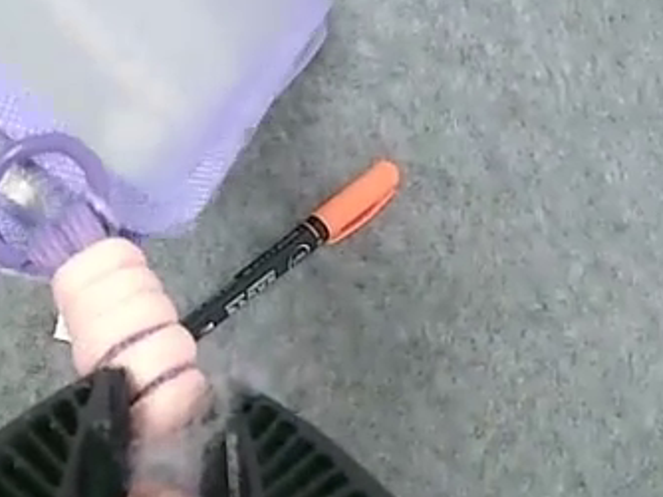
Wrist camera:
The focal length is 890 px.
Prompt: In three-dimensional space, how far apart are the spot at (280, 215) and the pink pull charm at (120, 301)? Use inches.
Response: about 8 in

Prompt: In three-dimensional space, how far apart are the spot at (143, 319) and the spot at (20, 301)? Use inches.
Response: about 7 in

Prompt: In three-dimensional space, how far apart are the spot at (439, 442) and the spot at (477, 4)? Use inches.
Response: about 7 in

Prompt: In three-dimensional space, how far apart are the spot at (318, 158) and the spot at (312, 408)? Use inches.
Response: about 4 in

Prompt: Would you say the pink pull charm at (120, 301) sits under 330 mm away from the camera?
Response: yes

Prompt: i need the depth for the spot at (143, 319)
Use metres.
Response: about 0.14 m

